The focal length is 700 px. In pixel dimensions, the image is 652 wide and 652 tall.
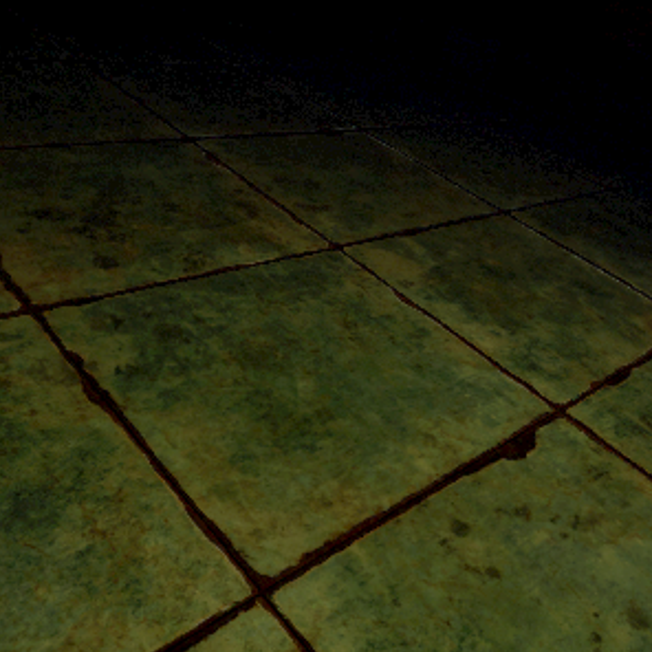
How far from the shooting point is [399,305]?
100 inches

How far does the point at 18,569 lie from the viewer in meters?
1.49

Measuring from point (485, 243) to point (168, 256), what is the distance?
1.40 meters

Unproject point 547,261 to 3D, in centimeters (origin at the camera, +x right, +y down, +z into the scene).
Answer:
(102, -30, 310)

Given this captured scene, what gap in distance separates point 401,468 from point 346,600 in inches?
16.7

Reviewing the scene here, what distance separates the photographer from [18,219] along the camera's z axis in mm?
2585

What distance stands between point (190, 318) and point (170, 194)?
2.87ft

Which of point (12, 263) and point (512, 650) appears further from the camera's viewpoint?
point (12, 263)

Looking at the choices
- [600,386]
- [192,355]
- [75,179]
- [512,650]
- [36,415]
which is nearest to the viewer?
[512,650]

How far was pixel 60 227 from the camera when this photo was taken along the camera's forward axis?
259 centimetres

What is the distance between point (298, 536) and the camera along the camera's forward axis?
64.6 inches

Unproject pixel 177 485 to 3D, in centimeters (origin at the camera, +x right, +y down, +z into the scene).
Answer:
(-32, 36, 172)

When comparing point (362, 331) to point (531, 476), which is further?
point (362, 331)

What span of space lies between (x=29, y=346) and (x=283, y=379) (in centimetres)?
66

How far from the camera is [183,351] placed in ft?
6.98

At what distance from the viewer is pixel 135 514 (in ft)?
5.36

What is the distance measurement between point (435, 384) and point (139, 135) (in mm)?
2013

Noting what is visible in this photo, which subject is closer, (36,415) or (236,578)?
(236,578)

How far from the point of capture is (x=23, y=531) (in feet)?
5.13

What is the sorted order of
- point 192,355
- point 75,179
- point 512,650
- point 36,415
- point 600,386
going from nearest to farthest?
point 512,650 → point 36,415 → point 192,355 → point 600,386 → point 75,179

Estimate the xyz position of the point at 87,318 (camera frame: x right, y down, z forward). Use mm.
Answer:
(-665, -31, 2184)

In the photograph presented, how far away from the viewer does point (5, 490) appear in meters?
1.64

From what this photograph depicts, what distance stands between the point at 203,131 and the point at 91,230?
121 centimetres
